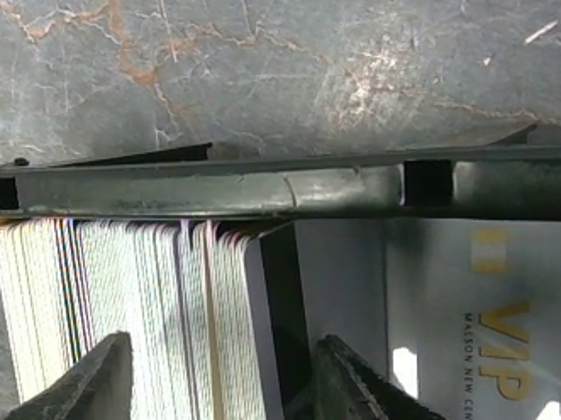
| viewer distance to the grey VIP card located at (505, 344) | 7 inches. |
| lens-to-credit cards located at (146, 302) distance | 6 inches. |
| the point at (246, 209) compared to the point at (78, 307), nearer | The point at (246, 209). |
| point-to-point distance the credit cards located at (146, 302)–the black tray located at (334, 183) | 3 inches. |
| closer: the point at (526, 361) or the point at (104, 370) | The point at (104, 370). |
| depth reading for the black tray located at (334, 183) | 4 inches. |
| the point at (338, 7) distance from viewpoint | 7 inches. |
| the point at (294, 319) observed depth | 6 inches. |
